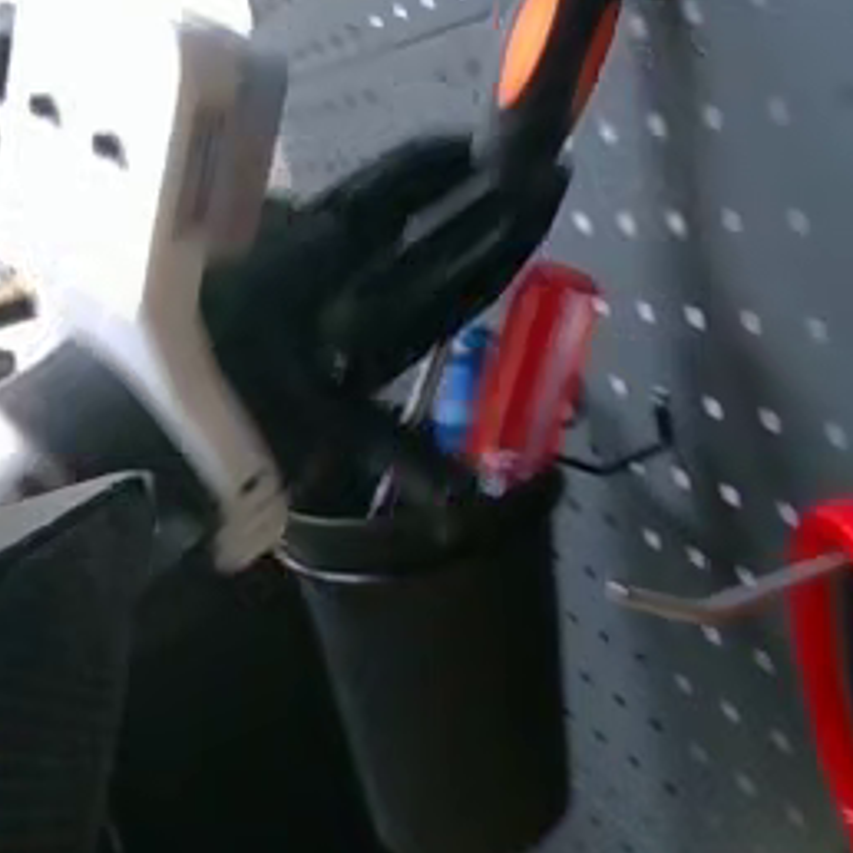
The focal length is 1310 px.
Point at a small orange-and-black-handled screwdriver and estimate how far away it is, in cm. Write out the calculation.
Position in the image: (560, 34)
Opposite edges: (510, 27), (601, 57)
Span in pixels = sqrt((601 - 510)^2 + (57 - 27)^2) = 96 px
True span ≈ 2.2 cm
Depth = focal length * true span / span in pixels = 1310 * 2.2 / 96 = 30.0 cm
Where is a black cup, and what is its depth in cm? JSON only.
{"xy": [408, 590], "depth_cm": 32.1}
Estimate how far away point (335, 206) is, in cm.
28.5
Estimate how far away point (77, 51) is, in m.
0.240
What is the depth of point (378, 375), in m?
0.290
